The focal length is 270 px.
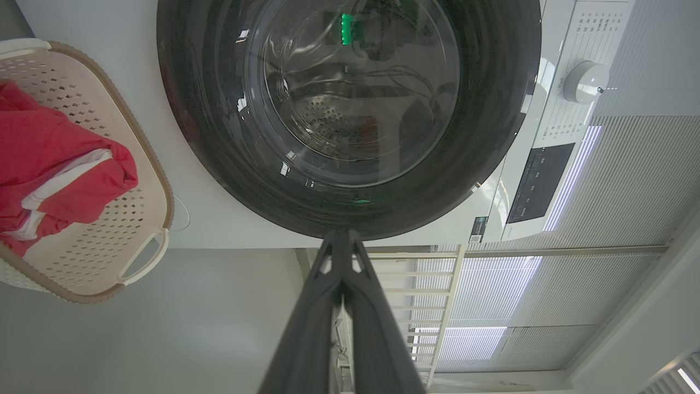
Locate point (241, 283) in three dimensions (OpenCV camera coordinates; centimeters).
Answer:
(-41.4, 26.6, 99.7)

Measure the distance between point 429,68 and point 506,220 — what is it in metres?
0.324

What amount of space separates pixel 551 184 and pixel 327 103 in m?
0.427

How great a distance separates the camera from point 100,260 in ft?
1.261

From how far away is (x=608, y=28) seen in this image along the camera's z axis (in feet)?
1.111

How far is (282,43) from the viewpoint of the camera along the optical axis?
388mm

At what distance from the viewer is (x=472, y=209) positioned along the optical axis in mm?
499

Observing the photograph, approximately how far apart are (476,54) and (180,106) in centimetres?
40.9

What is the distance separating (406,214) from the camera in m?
0.454

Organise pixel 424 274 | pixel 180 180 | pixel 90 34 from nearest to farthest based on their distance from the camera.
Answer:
1. pixel 90 34
2. pixel 180 180
3. pixel 424 274

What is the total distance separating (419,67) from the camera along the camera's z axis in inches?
15.21

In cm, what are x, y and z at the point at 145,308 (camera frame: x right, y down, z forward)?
(-44.7, 20.7, 56.2)

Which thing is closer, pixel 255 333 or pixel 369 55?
pixel 369 55

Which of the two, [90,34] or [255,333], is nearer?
[90,34]

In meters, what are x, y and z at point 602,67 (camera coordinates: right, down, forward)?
(0.351, -0.205, 0.356)

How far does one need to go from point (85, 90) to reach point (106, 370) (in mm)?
479

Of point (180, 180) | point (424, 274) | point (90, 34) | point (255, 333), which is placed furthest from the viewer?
point (424, 274)

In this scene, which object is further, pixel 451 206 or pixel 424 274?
pixel 424 274

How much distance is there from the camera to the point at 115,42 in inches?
13.71

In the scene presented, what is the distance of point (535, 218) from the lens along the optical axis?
1.714ft

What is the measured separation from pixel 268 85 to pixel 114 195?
0.851 ft

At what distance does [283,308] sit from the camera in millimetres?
1428

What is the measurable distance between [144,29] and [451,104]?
0.438 metres
